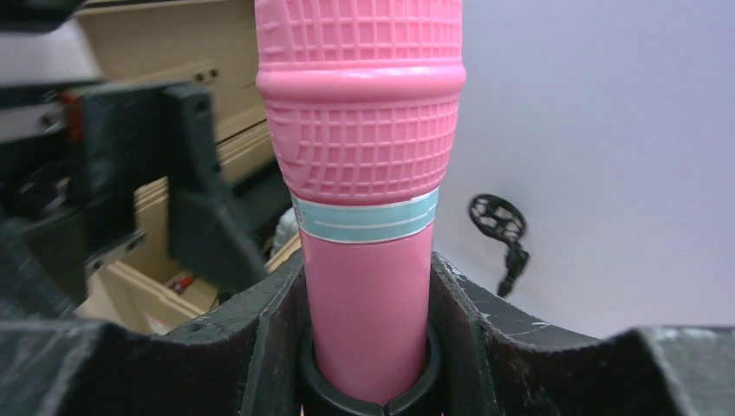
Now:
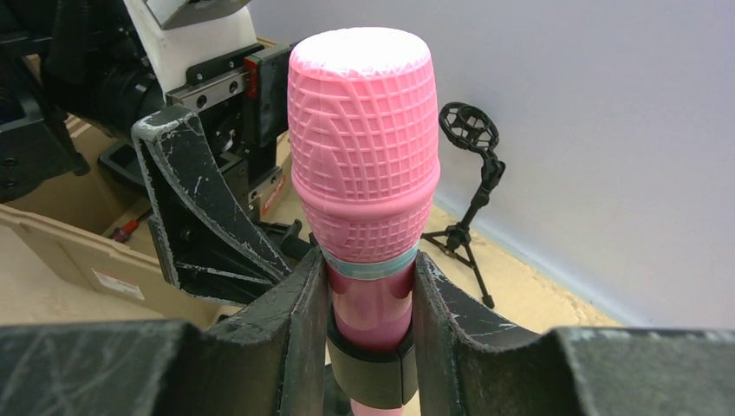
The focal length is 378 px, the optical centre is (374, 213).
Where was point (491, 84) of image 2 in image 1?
[518, 179]
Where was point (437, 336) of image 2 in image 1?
on the gripper
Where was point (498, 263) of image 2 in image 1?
hidden
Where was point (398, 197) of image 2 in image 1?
moved
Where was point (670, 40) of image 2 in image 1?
[682, 146]
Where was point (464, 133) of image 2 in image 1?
[491, 222]
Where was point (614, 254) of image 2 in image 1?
hidden
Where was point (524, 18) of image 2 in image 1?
[545, 123]
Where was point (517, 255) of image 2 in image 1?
hidden
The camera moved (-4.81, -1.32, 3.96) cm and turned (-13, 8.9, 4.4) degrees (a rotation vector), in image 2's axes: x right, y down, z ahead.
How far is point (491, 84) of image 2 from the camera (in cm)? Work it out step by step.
In image 1: (518, 179)
Lens distortion: small
Without the rotation = (518, 179) rotated by (13, -8.9, -4.4) degrees = (453, 84)
Disparity in x = 453 - 491 = -38 px
Pixels from centre = 453 - 374 = 79 px
Depth = (focal length * move right - pixels from centre * move ahead) / disparity = (378 * (-4.81) - 79 * 3.96) / (-38) = (-1818.18 - 312.84) / (-38) = -2131.02 / (-38) = 56.1 cm
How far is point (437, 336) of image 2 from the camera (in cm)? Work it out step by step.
In image 1: it moves with the camera, so can't triangulate
Estimated depth ~ 9.3 cm
